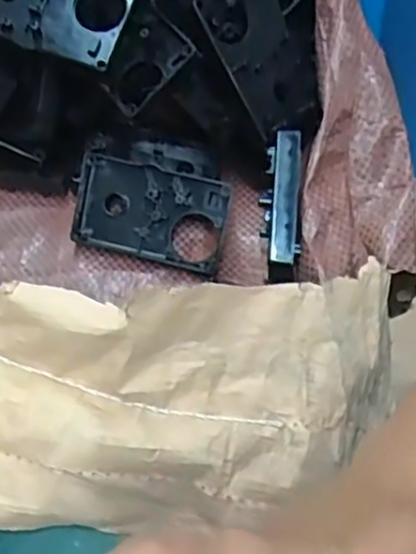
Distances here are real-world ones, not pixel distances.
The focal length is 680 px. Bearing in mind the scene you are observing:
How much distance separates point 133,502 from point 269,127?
254 mm

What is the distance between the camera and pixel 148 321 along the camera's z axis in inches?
13.71

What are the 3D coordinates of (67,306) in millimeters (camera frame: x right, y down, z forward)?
(-74, 16, 352)

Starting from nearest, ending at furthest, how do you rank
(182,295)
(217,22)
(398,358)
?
(182,295), (217,22), (398,358)

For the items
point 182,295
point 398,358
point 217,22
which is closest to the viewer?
point 182,295

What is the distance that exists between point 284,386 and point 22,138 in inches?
10.00

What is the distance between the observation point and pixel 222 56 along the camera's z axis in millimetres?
448

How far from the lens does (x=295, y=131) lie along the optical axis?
1.483ft

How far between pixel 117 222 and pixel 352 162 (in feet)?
0.530

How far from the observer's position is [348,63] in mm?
436

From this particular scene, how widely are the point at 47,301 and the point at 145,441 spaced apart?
0.295 feet

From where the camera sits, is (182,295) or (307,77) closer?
(182,295)

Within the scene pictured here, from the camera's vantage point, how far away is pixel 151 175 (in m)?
0.456

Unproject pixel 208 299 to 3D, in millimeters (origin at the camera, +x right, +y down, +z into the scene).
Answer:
(0, 12, 368)

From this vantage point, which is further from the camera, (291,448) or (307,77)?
(307,77)

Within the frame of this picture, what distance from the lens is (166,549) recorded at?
0.647ft

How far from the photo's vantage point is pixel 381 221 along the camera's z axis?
0.442 m

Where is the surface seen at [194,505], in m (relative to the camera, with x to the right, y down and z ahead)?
(-0.007, 0.126, 0.365)

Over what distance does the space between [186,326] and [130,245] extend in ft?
0.390

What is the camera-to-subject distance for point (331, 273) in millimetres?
422

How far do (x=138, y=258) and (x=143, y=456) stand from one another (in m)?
0.159

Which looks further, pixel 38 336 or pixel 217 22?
pixel 217 22

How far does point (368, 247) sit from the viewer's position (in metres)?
0.440
